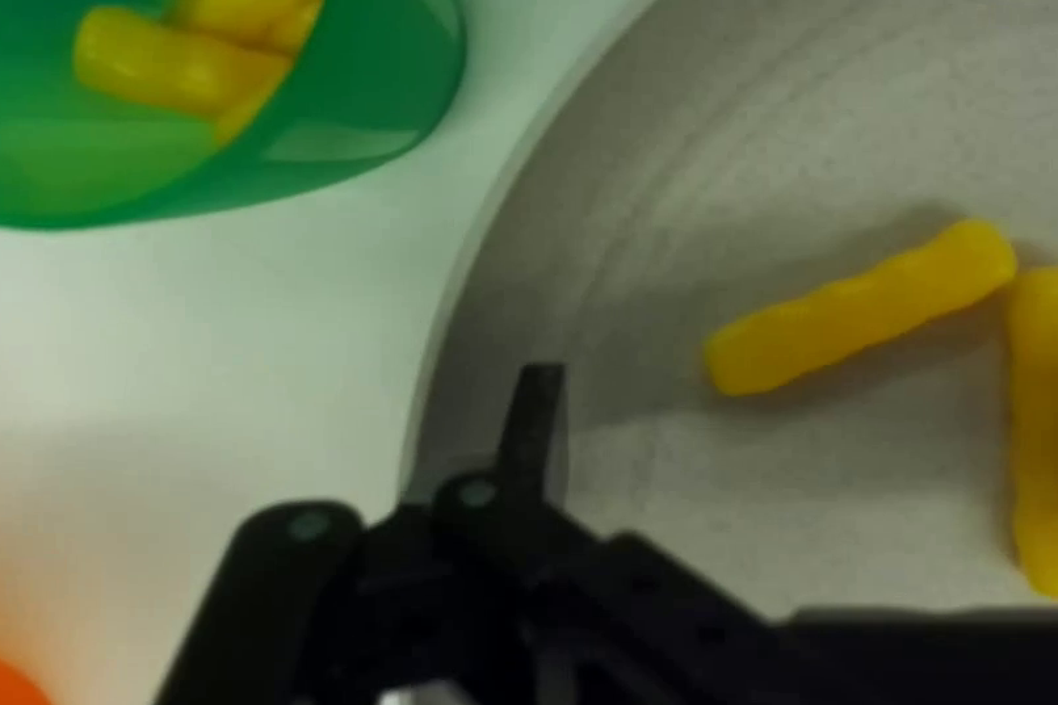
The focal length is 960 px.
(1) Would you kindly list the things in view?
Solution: Yellow sticks, a green cup, a grey round plate-like surface, a black gripper, and part of something orange.
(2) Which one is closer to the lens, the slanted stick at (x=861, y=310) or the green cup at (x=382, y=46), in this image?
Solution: green cup
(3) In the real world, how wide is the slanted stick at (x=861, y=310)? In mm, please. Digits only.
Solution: 13
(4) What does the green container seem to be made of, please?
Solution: It seems to be made of translucent green plastic.
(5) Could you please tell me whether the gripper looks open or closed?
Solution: It appears to be closed.
